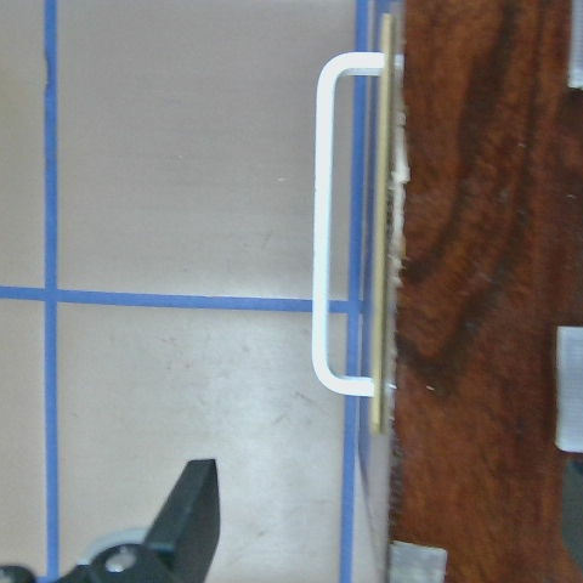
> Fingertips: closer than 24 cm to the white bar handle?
yep
